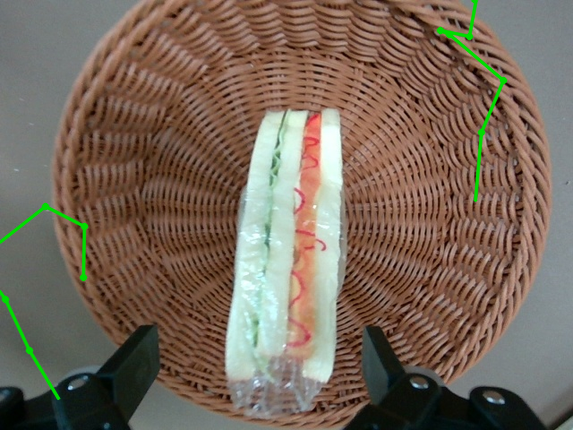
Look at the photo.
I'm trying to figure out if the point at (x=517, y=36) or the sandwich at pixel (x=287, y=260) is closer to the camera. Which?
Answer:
Going with the sandwich at pixel (x=287, y=260).
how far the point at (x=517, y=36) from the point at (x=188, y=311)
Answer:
Straight line: 298mm.
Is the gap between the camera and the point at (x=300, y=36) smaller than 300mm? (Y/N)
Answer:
Y
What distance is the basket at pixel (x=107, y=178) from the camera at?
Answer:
It's roughly 228mm from the lens.
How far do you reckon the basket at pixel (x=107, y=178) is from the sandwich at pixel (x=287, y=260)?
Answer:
They're about 144mm apart.
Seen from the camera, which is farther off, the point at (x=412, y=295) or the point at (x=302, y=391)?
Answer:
The point at (x=412, y=295), I'd say.
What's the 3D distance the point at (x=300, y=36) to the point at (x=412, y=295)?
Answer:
It's about 195mm.
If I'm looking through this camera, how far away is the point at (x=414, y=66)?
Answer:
201mm, roughly.
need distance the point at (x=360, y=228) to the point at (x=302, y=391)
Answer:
It's about 129mm.
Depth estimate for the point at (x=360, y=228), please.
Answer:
I'd say 251mm.
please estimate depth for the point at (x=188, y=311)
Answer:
It's about 272mm away.
